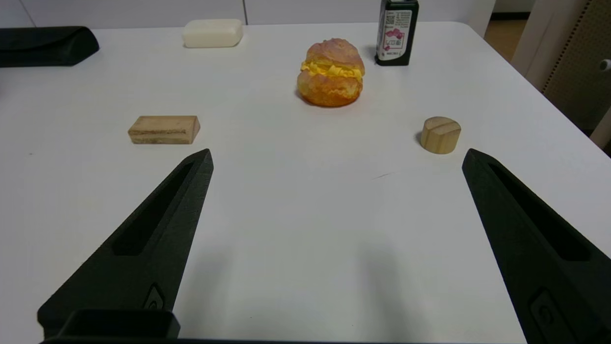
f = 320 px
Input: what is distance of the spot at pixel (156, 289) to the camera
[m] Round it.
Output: I'd say 0.09 m.
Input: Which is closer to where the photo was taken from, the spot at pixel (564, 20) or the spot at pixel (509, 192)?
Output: The spot at pixel (509, 192).
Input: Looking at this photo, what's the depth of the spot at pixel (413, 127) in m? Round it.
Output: I'd estimate 0.36 m.
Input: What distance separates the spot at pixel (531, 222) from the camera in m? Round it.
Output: I'd estimate 0.09 m.
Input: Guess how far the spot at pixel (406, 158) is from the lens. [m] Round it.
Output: Roughly 0.32 m.
